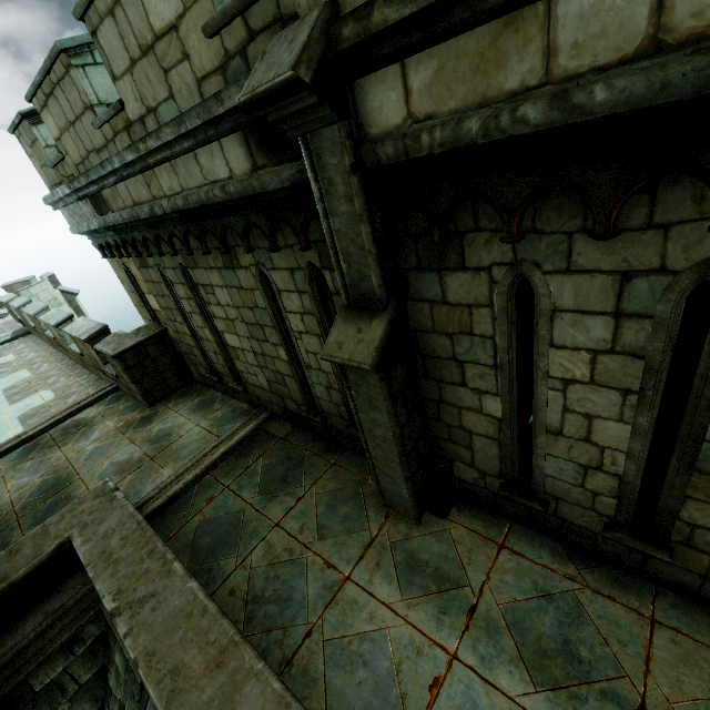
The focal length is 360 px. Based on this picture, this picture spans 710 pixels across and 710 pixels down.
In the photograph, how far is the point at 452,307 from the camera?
3.11m

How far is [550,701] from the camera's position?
2.84 metres

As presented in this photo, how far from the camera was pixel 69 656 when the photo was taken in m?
4.49

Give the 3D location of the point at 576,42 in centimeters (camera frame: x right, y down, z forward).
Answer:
(102, -144, 164)

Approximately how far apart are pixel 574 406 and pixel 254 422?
5.44 metres

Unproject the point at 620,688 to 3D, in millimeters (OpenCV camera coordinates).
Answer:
(2106, 2643, 2814)

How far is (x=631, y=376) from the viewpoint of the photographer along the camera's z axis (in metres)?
2.48

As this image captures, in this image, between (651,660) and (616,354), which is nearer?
(616,354)

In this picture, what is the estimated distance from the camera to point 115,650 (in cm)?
439

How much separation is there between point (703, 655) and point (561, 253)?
345 cm

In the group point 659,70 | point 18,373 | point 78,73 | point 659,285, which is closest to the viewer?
point 659,70

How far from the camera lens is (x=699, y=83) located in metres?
1.47

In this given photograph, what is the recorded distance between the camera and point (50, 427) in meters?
8.65

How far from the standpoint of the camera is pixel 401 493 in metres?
4.25

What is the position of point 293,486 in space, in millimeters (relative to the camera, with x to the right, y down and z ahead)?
(-932, 1990, 5375)

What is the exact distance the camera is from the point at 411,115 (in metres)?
2.26

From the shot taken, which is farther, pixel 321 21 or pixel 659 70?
pixel 321 21

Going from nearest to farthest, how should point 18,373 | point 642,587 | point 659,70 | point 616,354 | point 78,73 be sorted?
1. point 659,70
2. point 616,354
3. point 642,587
4. point 78,73
5. point 18,373

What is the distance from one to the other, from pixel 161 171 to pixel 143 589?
481cm

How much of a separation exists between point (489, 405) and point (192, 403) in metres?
6.83

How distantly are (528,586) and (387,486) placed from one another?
171 cm

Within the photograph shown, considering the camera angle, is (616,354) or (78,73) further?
(78,73)

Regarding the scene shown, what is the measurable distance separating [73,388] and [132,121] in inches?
392
